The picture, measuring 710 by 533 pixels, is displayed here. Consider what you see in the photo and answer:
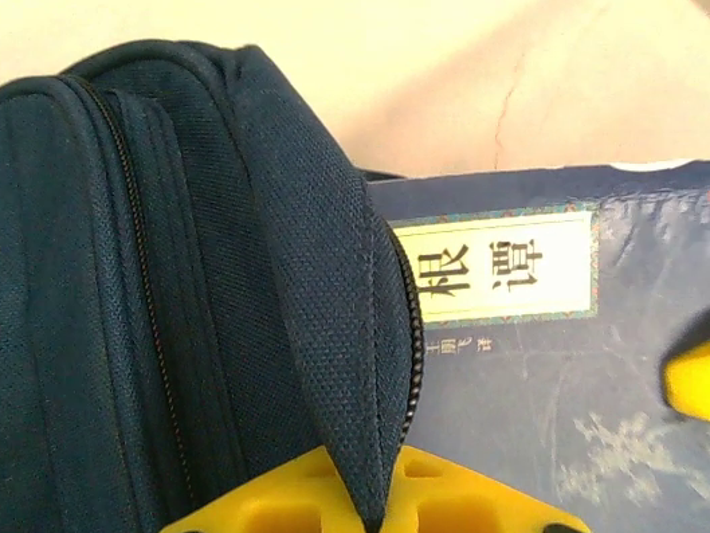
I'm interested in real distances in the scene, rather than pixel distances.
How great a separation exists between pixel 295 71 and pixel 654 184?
0.349 metres

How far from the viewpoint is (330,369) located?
77mm

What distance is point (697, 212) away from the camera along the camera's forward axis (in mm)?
164

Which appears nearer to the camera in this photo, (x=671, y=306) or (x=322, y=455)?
(x=322, y=455)

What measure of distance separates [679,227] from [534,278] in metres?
0.050

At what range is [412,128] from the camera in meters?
0.442

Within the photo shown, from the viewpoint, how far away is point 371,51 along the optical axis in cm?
46.2

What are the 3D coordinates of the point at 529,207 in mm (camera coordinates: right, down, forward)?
(53, -18, 160)

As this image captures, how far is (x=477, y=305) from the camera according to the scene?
0.162m

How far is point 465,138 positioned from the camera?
0.443 m

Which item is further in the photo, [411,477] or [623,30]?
[623,30]

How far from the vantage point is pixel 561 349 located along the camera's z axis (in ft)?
0.533

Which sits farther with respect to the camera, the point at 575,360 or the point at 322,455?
the point at 575,360

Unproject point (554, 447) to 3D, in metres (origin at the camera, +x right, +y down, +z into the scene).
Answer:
(0.062, 0.056, 0.161)

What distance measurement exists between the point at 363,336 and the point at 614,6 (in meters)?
0.556

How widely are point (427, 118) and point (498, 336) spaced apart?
0.320 metres

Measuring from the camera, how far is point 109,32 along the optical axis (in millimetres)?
447
